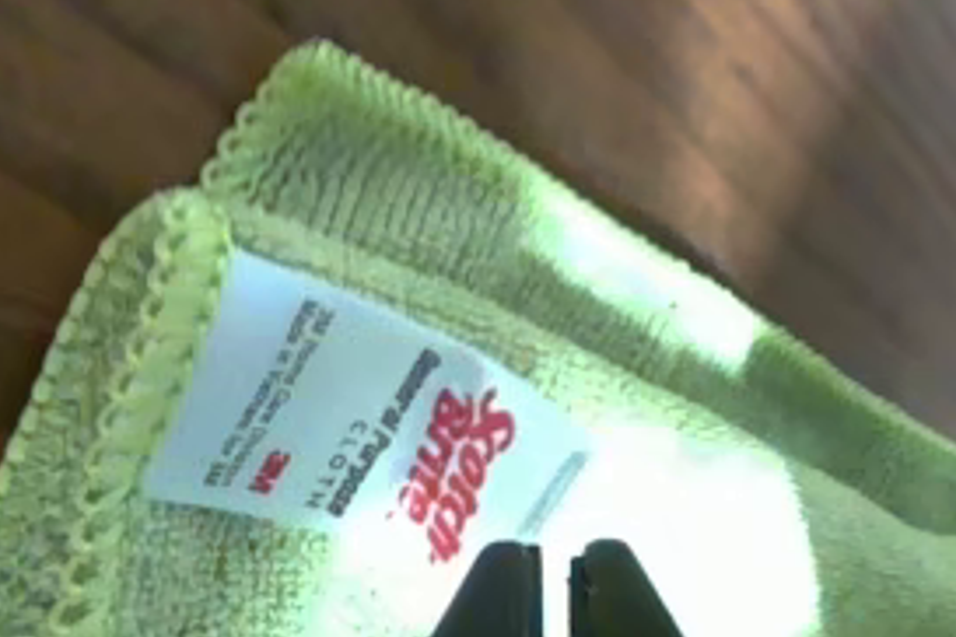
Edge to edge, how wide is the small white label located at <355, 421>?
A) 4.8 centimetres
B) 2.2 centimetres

B

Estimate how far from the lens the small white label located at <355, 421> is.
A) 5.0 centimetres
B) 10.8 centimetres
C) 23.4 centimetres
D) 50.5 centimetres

B

